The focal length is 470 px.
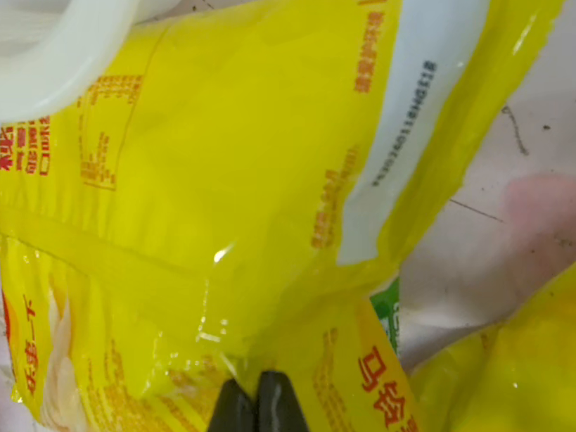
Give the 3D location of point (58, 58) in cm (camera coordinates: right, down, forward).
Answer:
(-4.8, -3.1, 9.1)

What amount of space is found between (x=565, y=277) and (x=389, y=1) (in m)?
0.100

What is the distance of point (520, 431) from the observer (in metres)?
0.147

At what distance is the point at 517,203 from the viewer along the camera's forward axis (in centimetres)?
17.5

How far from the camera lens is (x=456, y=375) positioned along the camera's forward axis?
0.176m

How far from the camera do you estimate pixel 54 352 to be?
149 millimetres

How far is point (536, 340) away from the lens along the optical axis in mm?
148

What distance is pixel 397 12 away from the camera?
0.311ft

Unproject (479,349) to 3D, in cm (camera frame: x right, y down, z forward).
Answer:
(6.5, 4.1, 17.9)

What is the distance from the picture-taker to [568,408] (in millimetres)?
139

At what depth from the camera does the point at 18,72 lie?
0.094 m

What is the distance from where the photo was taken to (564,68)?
0.161m

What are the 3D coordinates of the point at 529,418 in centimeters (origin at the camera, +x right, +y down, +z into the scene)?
(6.5, 5.0, 14.6)
